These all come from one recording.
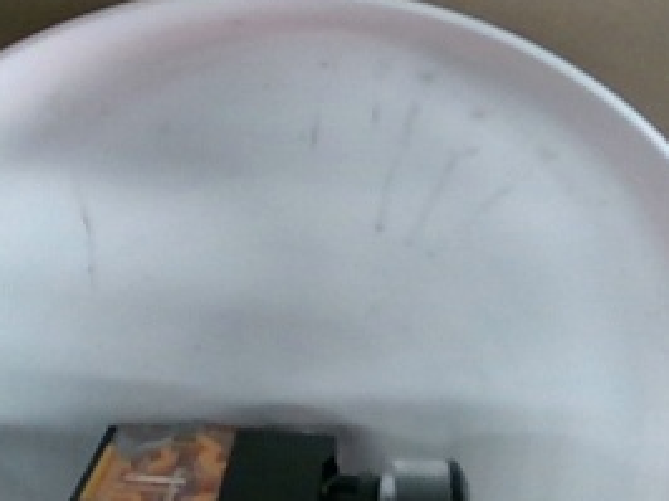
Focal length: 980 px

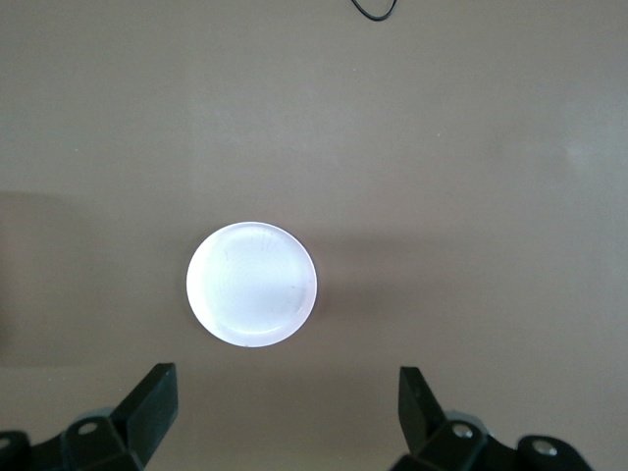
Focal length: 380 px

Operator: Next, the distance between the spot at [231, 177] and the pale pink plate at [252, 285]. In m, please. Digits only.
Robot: 0.158
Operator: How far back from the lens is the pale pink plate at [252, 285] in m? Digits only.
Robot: 0.556
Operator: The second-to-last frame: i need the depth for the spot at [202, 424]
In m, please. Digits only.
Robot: 0.187
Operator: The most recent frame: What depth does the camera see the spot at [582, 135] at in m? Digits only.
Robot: 0.548
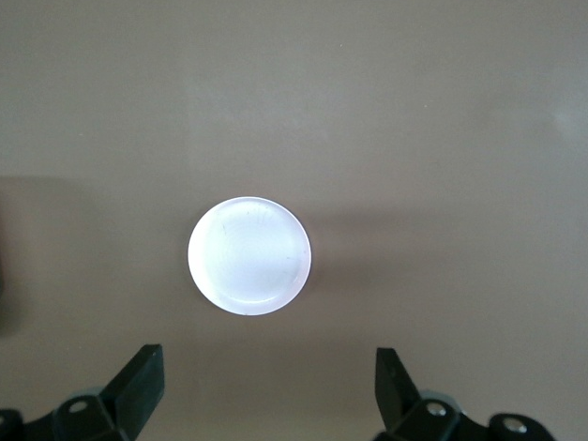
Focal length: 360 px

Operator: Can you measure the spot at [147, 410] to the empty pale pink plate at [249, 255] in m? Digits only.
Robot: 0.430
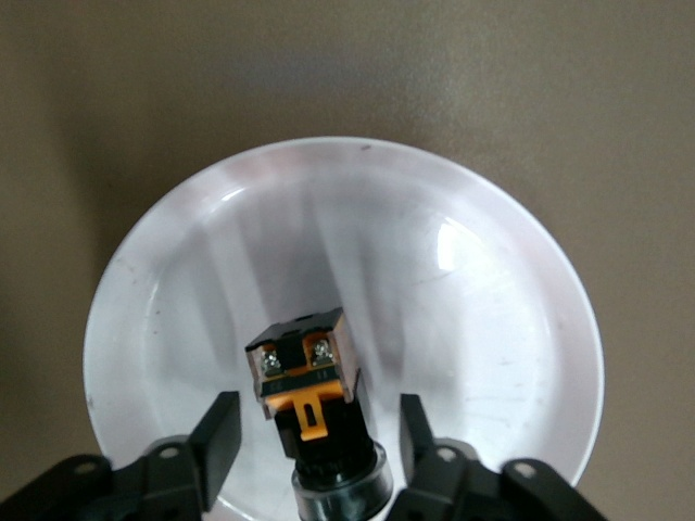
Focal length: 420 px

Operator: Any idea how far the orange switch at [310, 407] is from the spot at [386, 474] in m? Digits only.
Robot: 0.037
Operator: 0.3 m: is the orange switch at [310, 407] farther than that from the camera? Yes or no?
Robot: no
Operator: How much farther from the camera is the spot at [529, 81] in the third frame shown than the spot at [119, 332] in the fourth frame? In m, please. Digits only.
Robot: 0.366
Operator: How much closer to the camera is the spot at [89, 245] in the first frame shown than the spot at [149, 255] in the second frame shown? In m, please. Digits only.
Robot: 0.375
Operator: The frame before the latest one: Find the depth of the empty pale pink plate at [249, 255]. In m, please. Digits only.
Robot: 0.561
